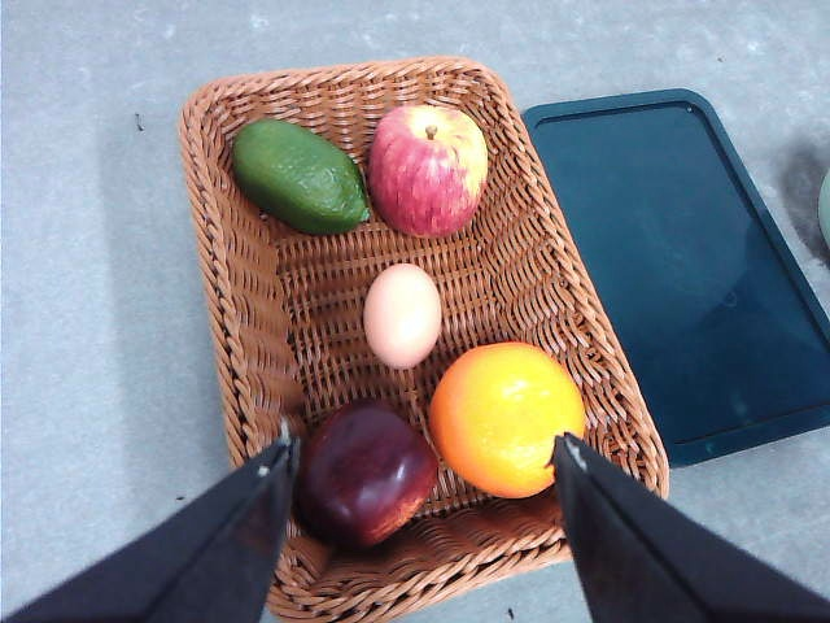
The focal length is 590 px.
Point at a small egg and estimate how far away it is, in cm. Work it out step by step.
Position in the image: (402, 308)
Edges: (402, 264), (402, 367)
Size in the image = 367 - 264 = 103 px
True size ≈ 5.8 cm
Depth = focal length × true size / size in the image = 590 × 5.8 / 103 = 33.2 cm
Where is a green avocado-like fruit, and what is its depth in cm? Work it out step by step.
Position in the image: (304, 181)
Edges: (235, 141), (368, 217)
Size in the image = √((368 - 235)² + (217 - 141)²) = 153 px
True size ≈ 8.5 cm
Depth = focal length × true size / size in the image = 590 × 8.5 / 153 = 32.8 cm
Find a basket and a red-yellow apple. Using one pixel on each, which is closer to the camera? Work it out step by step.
Basket: at (287, 291), depth ≈ 35.3 cm
Red-yellow apple: at (428, 156), depth ≈ 31.9 cm
Compare the depths: 31.9 < 35.3
Closer: red-yellow apple
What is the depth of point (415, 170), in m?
0.321
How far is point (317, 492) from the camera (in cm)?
25.9
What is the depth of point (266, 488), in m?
0.103
